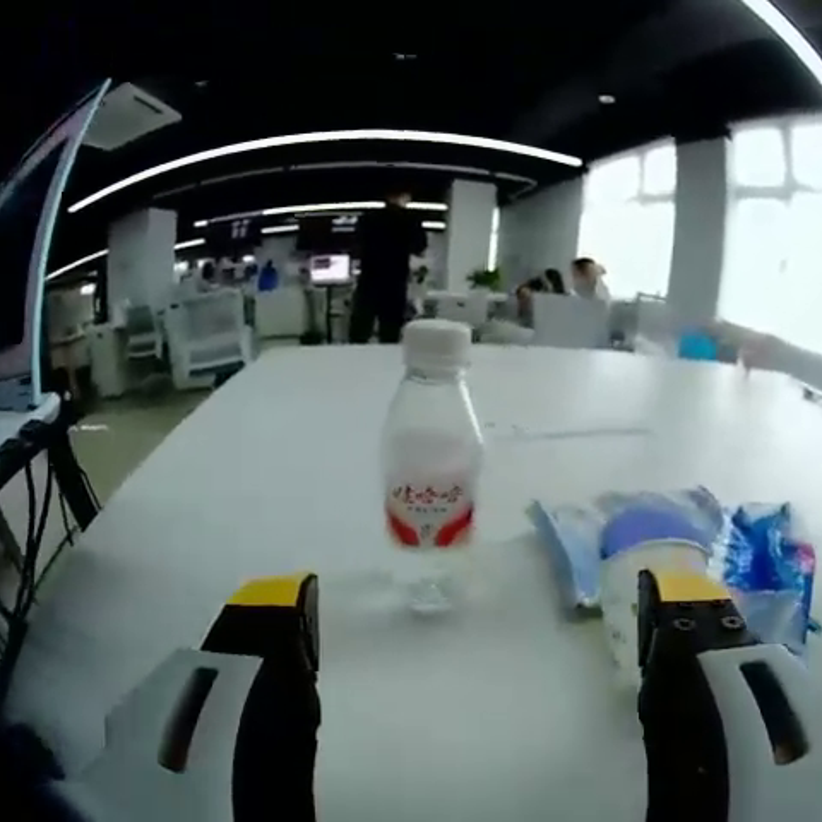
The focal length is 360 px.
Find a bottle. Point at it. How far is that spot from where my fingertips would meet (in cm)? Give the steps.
Where the fingertips would meet: at (460, 562), depth ≈ 12.4 cm
Bottle: at (434, 446), depth ≈ 16.8 cm
Ahead = object depth - fingertip depth = 16.8 - 12.4 = 4.4 cm
Right of the fingertips ≈ -1.3 cm
Down from the fingertips ≈ -4.0 cm
Distance = √(ahead² + right² + down²) = √(4.4² + (-1.3)² + (-4.0)²) = 6.1 cm
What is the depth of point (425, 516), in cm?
17.6
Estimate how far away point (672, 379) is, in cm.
86.9
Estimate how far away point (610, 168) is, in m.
3.246
